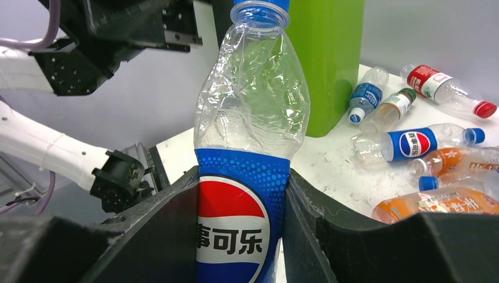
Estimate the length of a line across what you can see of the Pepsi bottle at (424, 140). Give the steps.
Physical size ≈ 23.6 cm
Endpoints: (353, 150), (484, 133)
Size in the image = sqrt((484 - 353)^2 + (150 - 133)^2) = 132 px
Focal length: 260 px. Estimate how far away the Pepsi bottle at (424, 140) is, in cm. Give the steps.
Distance = focal length * physical size / size in the image = 260 * 23.6 / 132 = 46.5 cm
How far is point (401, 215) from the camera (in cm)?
33.8
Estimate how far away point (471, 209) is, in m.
0.323
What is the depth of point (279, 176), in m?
0.113
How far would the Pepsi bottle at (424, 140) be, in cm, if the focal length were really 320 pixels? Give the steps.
Distance = focal length * physical size / size in the image = 320 * 23.6 / 132 = 57.2 cm
